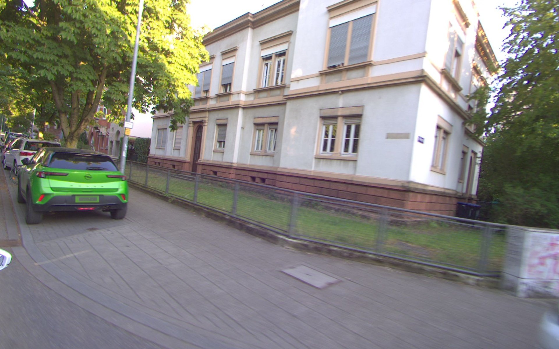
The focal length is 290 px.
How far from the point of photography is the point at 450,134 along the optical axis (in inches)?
480

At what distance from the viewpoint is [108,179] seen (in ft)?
20.4

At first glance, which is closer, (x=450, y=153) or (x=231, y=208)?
(x=231, y=208)

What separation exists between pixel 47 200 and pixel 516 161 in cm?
1805

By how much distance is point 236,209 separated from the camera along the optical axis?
720cm

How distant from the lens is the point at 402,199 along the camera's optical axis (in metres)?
9.46

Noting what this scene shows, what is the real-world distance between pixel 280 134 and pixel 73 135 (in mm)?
9004

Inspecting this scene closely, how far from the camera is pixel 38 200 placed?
539 centimetres

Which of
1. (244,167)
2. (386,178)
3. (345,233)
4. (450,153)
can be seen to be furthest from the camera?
(244,167)

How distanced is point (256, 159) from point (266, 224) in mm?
9452

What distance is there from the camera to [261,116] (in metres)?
15.8

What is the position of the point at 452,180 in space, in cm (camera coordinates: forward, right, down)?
(1282, 766, -10)

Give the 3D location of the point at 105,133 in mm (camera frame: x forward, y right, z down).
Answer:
(37742, -22977, -6199)

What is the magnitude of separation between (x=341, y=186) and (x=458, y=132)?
6.13m

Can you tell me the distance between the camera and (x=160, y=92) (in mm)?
10266

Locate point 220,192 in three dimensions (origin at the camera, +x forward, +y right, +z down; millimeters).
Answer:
(12694, -2663, 426)

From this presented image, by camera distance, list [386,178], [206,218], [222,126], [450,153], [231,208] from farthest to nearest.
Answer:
[222,126] > [450,153] > [386,178] > [231,208] > [206,218]

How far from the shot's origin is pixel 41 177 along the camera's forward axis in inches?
216

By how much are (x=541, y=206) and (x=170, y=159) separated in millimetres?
21898

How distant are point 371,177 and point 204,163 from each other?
1185cm

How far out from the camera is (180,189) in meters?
11.9

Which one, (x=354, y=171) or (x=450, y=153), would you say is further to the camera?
(x=450, y=153)
